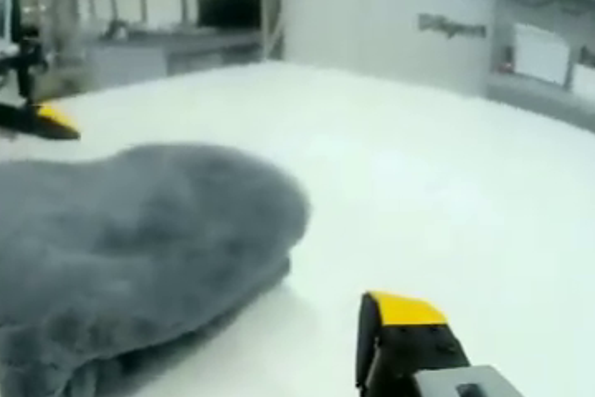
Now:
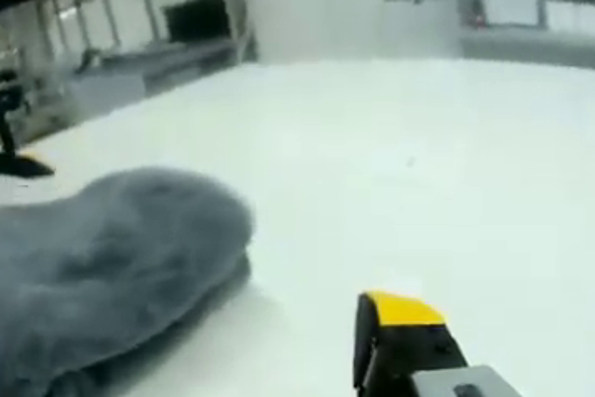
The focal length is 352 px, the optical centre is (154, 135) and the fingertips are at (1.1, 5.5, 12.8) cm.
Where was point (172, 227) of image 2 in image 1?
[230, 209]
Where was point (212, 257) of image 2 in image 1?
[269, 247]
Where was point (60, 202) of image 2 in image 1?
[100, 164]
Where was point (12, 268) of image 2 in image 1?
[45, 230]
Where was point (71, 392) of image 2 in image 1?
[91, 382]
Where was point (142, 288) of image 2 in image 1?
[192, 271]
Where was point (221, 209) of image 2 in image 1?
[283, 197]
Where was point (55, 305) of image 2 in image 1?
[94, 278]
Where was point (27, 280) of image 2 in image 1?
[61, 247]
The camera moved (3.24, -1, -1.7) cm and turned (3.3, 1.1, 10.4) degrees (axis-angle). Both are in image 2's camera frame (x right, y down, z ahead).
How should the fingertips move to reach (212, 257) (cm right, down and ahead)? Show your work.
Match in image 1: (269, 247)
Lens distortion: too large to triangulate
Depth by eye ≈ 17.5 cm
Right of the camera ≈ 3.0 cm
Down from the camera ≈ 6.4 cm
From the fingertips = (right, down, depth) - fingertips = (3.0, 6.4, 17.5) - (1.1, 5.5, 12.8) = (1.9, 0.9, 4.7) cm
Would closing now pinch that exact spot? no
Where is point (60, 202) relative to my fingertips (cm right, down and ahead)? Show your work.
Match in image 1: (100, 164)
Lens distortion: too large to triangulate
Depth by eye ≈ 28.0 cm
Right of the camera ≈ -7.8 cm
Down from the camera ≈ 5.6 cm
From the fingertips = (right, down, depth) - fingertips = (-7.8, 5.6, 28.0) - (1.1, 5.5, 12.8) = (-8.9, 0.1, 15.2) cm
Would closing now pinch that exact spot? no
